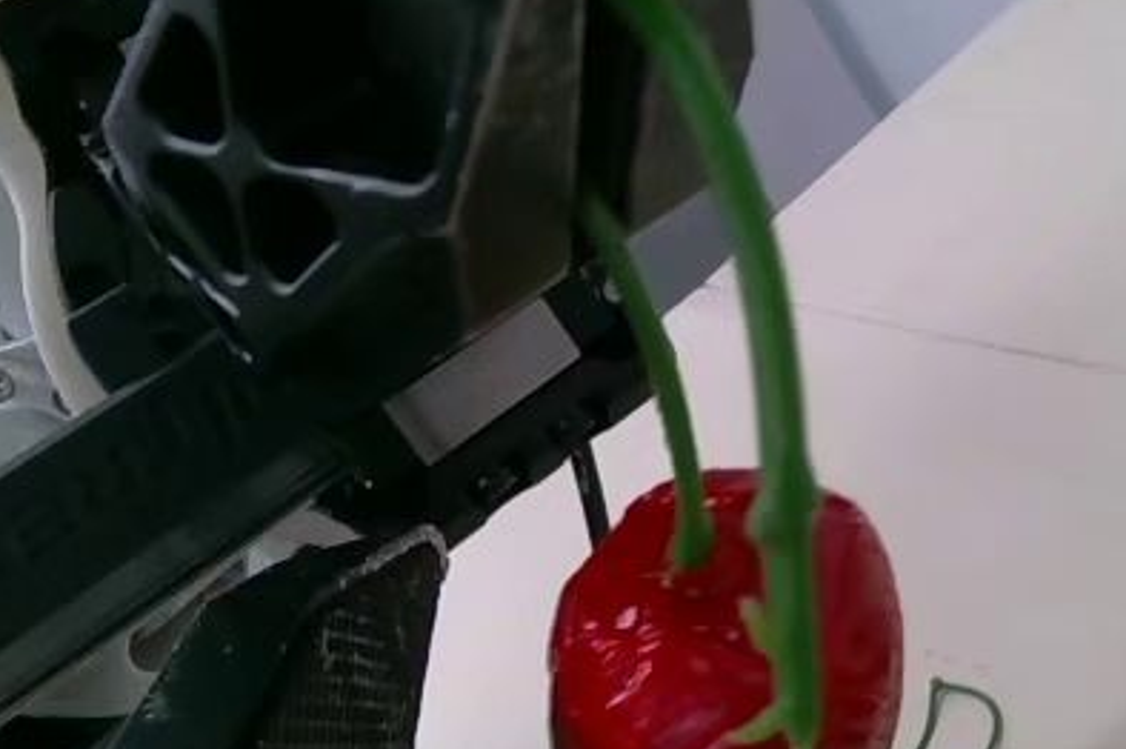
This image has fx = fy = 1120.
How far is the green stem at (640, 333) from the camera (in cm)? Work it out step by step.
Real size ≈ 2.8 cm
Opposite edges: (606, 206), (702, 565)
Size in pixels = √((702 - 606)² + (565 - 206)²) = 372 px
Depth = focal length · real size / size in pixels = 1120 · 2.8 / 372 = 8.4 cm
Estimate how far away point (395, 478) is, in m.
0.106
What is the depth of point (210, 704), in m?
0.065
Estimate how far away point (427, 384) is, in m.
0.107
